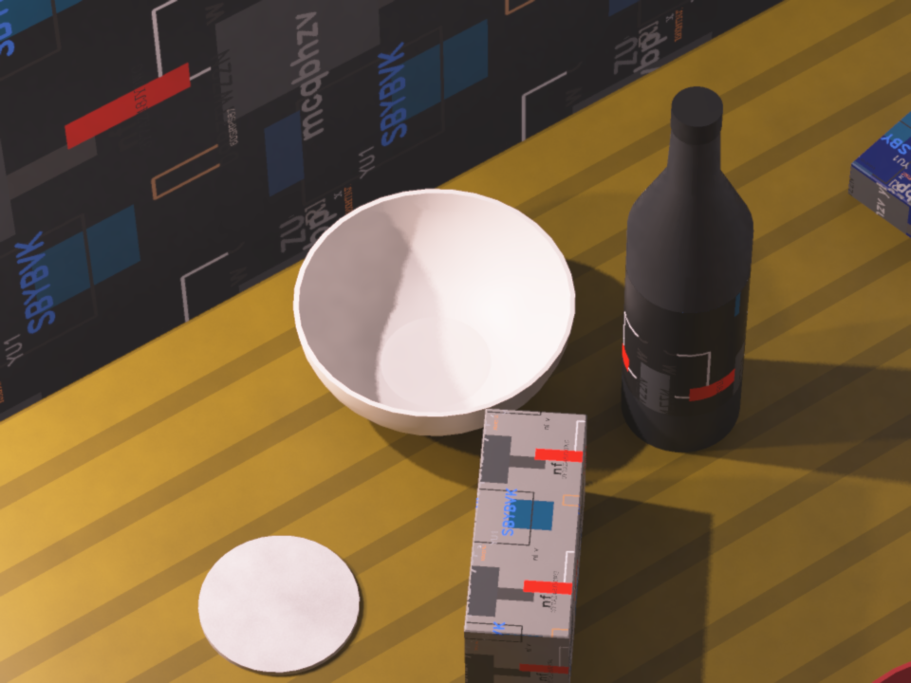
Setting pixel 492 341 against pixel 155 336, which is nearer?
pixel 492 341

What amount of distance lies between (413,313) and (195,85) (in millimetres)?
355

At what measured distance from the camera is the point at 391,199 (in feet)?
8.786

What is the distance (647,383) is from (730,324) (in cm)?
7.7

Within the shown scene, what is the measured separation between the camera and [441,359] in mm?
2686

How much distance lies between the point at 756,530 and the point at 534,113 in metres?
0.728

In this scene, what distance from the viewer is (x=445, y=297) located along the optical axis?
106.68 inches

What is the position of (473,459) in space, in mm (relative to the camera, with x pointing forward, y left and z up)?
(2645, -11, -74)

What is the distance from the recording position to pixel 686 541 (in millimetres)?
2608

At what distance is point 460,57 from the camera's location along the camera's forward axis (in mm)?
3149

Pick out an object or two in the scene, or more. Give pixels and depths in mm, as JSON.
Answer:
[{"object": "coaster", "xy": [278, 605], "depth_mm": 2579}, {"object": "bottle", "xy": [686, 289], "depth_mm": 2505}]

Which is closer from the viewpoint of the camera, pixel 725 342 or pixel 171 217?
pixel 725 342

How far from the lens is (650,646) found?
2564 millimetres

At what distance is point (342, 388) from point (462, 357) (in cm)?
12.1

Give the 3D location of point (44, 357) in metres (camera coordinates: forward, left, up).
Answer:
(3.107, 0.305, -0.012)

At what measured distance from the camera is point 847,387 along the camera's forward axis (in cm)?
267.4

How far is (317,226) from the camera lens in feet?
10.491

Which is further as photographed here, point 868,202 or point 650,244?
point 868,202
